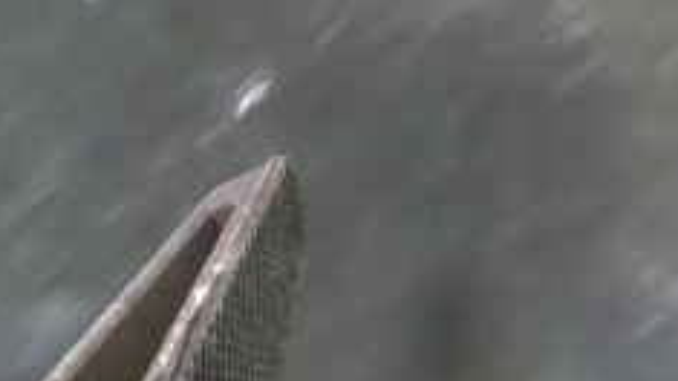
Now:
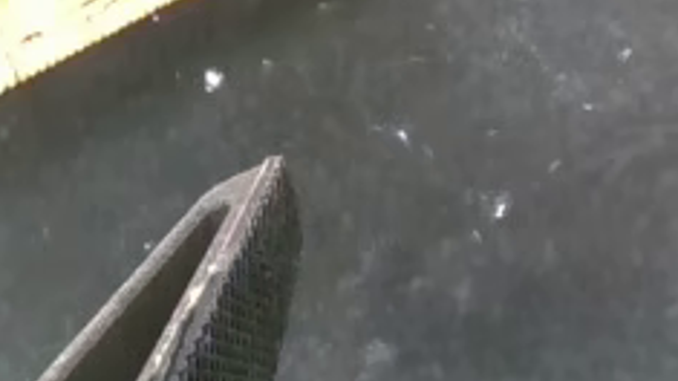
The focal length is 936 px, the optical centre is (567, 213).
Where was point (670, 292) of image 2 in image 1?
[501, 213]
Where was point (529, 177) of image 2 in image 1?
[304, 54]
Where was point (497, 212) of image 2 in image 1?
[257, 105]
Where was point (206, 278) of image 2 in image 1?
on the gripper
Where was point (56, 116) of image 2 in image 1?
out of view
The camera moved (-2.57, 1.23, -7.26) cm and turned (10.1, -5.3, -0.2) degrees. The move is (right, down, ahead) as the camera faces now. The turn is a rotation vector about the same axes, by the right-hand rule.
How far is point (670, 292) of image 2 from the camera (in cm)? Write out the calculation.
In image 1: (501, 213)
Lens distortion: small
With the camera's turn undone = (501, 213) rotated by (-10.1, 5.3, 0.2) degrees = (587, 380)
Shift in y = 380 - 292 = 88 px
Pixels from centre = 380 - 213 = 167 px
Depth = (focal length * move down - pixels from centre * move ahead) / shift = (936 * 1.23 - 167 * (-7.26)) / 88 = (1151.28 - (-1212.42)) / 88 = 2363.7 / 88 = 26.9 cm
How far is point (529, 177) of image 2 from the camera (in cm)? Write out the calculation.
In image 1: (304, 54)
Lens distortion: small
With the camera's turn undone = (304, 54) rotated by (-10.1, 5.3, 0.2) degrees = (399, 221)
Shift in x = 399 - 529 = -130 px
Pixels from centre = 399 - 567 = -168 px
Depth = (focal length * move right - pixels from centre * move ahead) / shift = (936 * (-2.57) - (-168) * (-7.26)) / (-130) = (-2405.52 - 1219.68) / (-130) = -3625.2 / (-130) = 27.9 cm
